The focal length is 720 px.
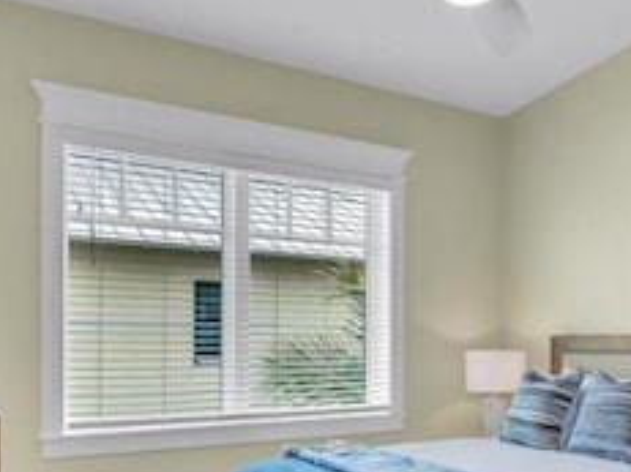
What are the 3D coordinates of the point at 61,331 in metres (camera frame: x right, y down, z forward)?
(-1.16, 0.48, 3.55)

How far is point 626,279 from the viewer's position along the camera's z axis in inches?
148

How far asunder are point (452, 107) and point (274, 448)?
2.47 metres

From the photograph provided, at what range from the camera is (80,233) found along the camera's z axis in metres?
3.68

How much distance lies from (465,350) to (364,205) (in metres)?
1.17

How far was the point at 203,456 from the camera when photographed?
12.3 ft

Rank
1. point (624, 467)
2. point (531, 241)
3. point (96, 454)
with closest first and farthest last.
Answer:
point (624, 467)
point (96, 454)
point (531, 241)

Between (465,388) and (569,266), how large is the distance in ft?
3.39

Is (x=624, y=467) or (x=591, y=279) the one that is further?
(x=591, y=279)

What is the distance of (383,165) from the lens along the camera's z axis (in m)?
4.42

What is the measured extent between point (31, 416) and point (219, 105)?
1.82 m

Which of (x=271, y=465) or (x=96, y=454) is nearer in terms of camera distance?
(x=271, y=465)

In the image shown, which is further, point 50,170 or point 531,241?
point 531,241

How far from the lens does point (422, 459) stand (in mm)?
2930

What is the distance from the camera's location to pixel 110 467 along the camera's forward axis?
3.53 meters

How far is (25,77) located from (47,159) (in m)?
0.38

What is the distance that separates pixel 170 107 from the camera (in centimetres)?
387

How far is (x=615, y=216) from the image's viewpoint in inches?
153

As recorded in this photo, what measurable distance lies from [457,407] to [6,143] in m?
2.91

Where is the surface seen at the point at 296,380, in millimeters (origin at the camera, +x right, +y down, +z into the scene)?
(-91, 842, 4081)

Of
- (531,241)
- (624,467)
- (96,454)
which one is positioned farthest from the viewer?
(531,241)

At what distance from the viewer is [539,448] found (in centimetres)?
321

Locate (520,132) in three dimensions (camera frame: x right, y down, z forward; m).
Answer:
(1.40, -0.68, 4.79)
